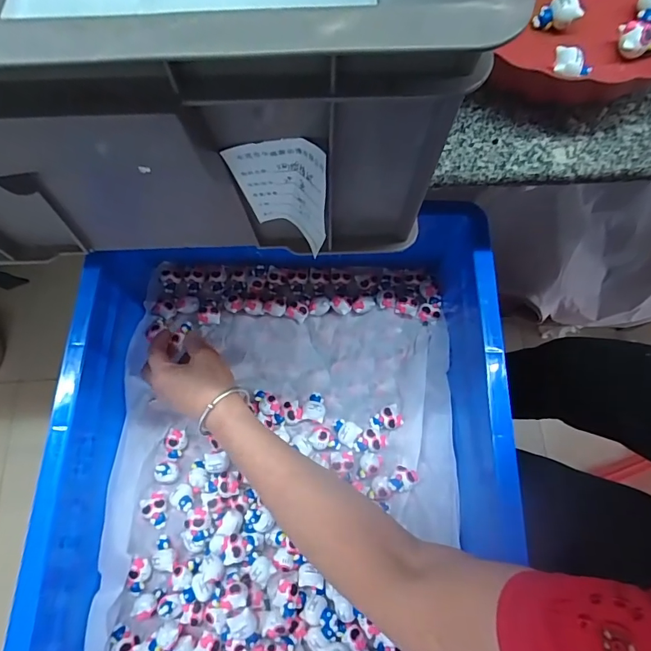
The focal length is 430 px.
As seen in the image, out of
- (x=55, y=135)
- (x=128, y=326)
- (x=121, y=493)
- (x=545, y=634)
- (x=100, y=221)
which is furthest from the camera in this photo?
(x=128, y=326)

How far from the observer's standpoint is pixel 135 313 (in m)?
0.50

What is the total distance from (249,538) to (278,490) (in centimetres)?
12.3

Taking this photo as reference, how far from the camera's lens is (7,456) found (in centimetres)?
98.8

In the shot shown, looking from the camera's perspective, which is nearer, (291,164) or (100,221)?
(291,164)

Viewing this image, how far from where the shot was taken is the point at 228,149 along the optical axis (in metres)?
0.21

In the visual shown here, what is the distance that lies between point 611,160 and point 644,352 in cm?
31.1

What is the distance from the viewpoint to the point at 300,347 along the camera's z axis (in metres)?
0.52

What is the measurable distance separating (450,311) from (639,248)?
590 millimetres

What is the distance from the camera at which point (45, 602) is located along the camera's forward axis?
430 millimetres

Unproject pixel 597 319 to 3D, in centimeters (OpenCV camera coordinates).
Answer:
(53.6, -1.1, 85.6)

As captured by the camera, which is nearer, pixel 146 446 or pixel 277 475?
pixel 277 475

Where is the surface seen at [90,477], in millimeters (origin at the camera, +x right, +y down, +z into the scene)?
(-256, 166, 465)

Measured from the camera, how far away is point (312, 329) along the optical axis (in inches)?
20.85

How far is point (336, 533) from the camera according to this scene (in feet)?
1.05

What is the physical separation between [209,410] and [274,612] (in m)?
0.21

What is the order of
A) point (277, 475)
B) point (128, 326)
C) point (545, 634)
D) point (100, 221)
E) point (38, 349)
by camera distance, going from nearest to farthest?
point (545, 634), point (100, 221), point (277, 475), point (128, 326), point (38, 349)

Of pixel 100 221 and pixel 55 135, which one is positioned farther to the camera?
pixel 100 221

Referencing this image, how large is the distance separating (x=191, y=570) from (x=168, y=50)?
458mm

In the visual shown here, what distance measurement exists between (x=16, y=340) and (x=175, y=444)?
0.79m

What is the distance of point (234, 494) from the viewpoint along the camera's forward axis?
45.2cm

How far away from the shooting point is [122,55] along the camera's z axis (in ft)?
0.47

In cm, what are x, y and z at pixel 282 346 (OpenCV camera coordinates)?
(-5.1, 2.6, 51.6)
